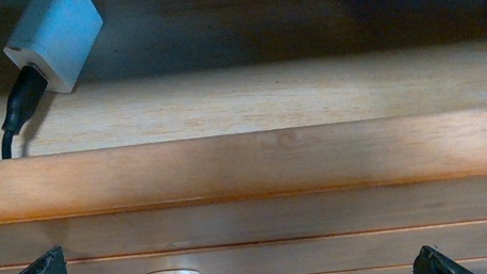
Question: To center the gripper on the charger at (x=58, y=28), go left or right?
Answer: left

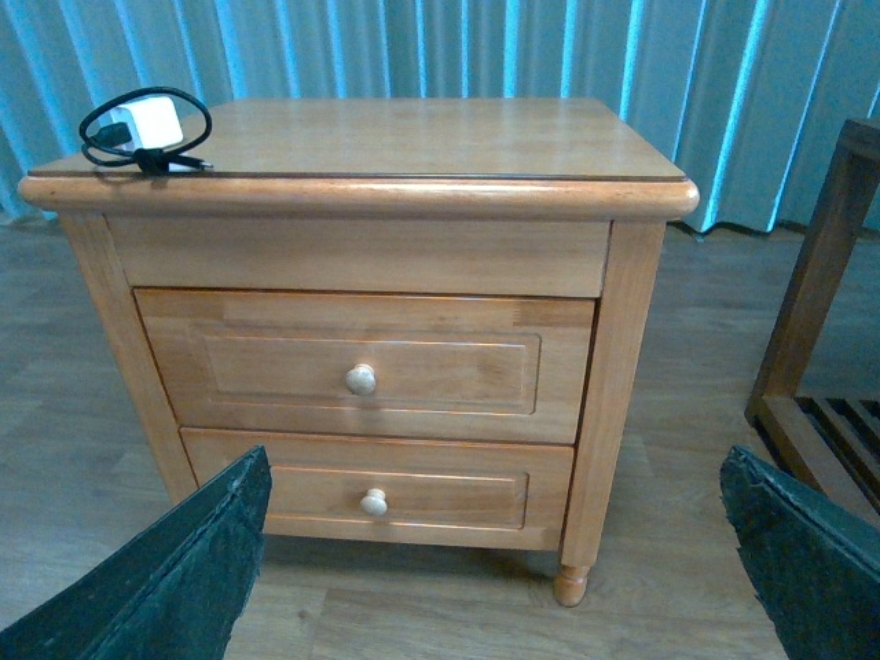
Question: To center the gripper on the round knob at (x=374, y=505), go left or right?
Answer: left

